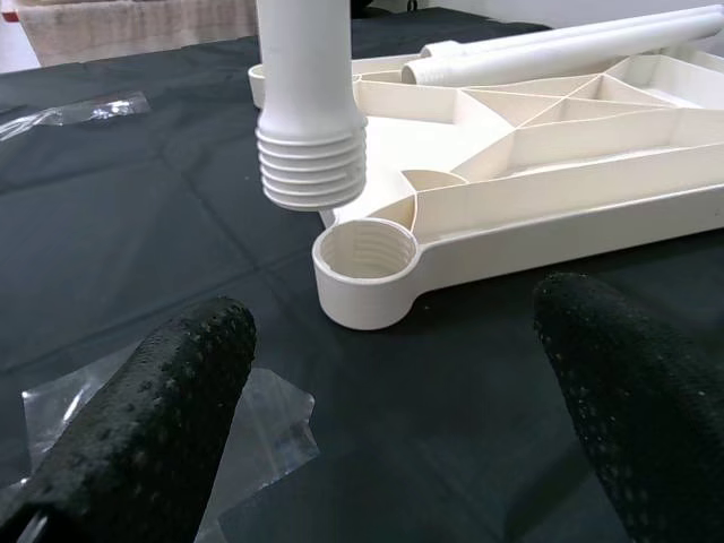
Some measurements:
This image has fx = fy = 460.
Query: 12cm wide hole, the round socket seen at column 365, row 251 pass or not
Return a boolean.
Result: True
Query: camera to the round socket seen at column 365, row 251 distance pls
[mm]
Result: 259mm.
